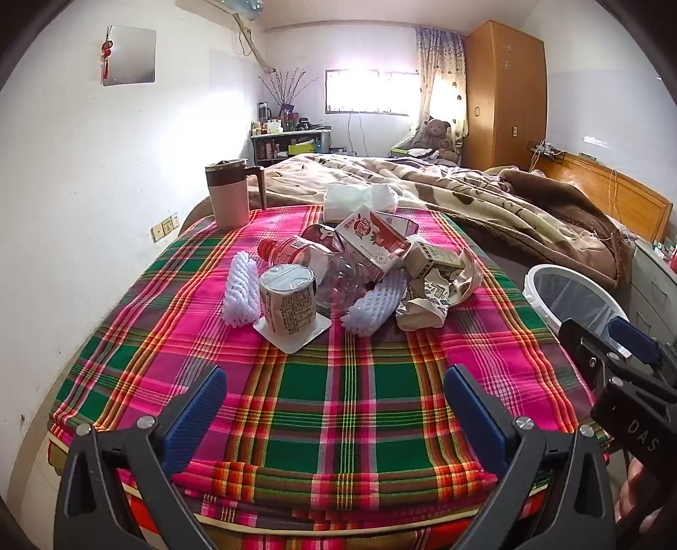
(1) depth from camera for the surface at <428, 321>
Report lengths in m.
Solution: 0.23 meters
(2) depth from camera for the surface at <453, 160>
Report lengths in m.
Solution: 2.20 meters
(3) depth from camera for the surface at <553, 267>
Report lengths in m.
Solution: 0.36 meters
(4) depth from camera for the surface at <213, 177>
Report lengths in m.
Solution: 0.42 meters
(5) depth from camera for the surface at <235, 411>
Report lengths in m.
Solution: 0.18 meters
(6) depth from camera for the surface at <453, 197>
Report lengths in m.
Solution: 0.79 meters
